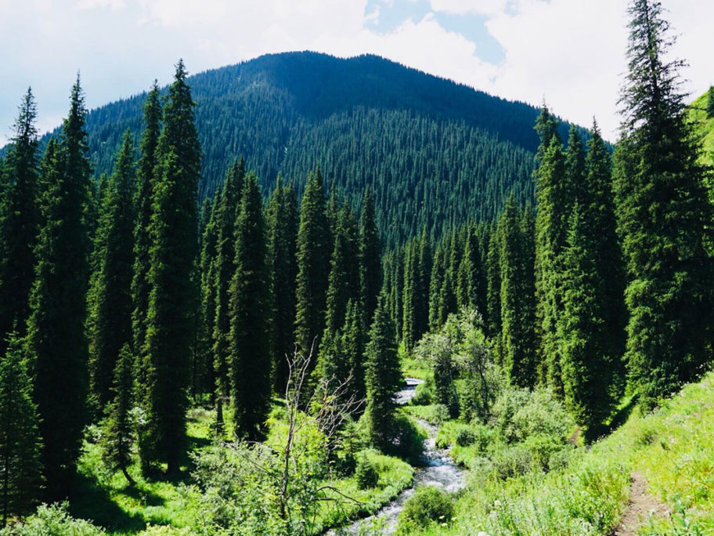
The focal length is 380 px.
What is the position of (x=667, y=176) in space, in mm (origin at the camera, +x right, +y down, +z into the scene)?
(15778, -4623, 18766)

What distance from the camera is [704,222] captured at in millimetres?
18563

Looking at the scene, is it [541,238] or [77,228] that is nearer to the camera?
[77,228]

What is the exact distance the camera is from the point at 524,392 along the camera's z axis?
3325 cm

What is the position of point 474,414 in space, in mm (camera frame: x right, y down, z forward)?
(12286, 15257, 39063)

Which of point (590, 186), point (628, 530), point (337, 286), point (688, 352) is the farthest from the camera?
point (337, 286)

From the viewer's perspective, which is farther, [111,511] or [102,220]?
[102,220]

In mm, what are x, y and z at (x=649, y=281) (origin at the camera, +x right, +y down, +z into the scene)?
(15178, 718, 19192)

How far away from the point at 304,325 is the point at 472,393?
22005 millimetres

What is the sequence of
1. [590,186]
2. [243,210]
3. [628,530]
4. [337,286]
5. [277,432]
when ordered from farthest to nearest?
1. [337,286]
2. [243,210]
3. [590,186]
4. [277,432]
5. [628,530]

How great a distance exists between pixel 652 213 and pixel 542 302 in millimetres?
20348

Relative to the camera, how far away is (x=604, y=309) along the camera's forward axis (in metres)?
27.0

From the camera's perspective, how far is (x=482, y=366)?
40984 millimetres

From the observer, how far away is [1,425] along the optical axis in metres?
18.0

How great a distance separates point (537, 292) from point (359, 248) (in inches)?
1246

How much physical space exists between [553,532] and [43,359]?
27569 millimetres

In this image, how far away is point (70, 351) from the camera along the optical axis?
2399 cm

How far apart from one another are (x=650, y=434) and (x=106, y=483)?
27.9 meters

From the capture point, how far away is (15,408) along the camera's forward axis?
18.4 metres

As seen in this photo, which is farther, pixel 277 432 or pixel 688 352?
pixel 688 352

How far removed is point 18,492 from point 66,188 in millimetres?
17636

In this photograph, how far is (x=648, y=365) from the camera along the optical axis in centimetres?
1950

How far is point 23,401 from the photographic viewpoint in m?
18.8
